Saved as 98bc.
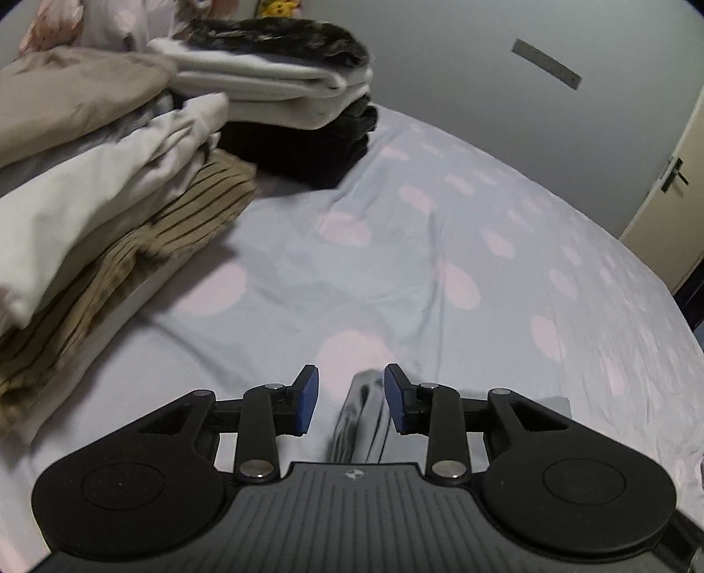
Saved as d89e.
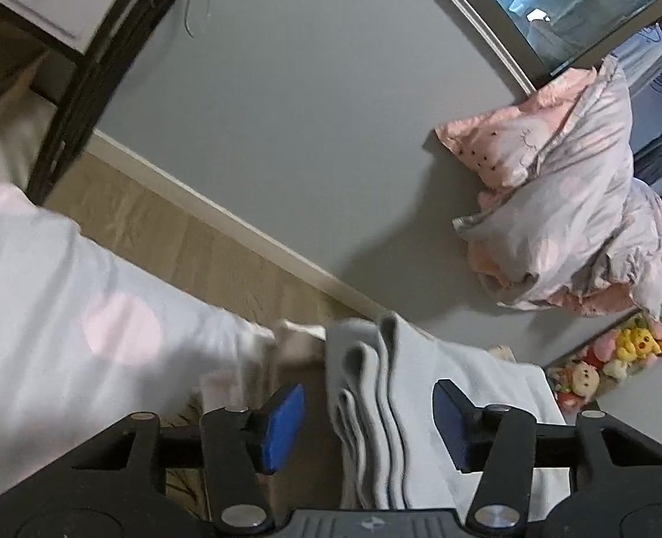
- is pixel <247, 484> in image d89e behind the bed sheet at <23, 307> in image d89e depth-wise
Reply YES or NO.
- NO
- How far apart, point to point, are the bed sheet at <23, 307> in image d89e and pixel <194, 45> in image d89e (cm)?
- 83.2 cm
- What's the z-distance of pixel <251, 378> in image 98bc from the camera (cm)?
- Its depth is about 22.2 cm.
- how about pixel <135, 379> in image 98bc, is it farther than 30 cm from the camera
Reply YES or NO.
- NO
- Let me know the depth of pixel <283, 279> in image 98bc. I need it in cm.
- Approximately 29.7 cm.
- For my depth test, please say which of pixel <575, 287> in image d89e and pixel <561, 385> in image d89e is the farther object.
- The farther one is pixel <561, 385> in image d89e.
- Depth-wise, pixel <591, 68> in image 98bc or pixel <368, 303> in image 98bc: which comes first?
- Pixel <368, 303> in image 98bc, I think.
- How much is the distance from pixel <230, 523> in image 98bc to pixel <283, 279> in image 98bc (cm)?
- I get 26.2 cm.
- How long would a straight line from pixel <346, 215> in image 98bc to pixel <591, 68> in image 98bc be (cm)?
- It's about 185.7 cm.
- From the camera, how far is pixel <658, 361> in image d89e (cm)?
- Roughly 153.2 cm.
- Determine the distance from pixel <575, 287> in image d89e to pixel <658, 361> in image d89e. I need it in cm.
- That's roughly 77.0 cm.
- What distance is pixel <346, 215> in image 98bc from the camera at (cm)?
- Approximately 39.8 cm.
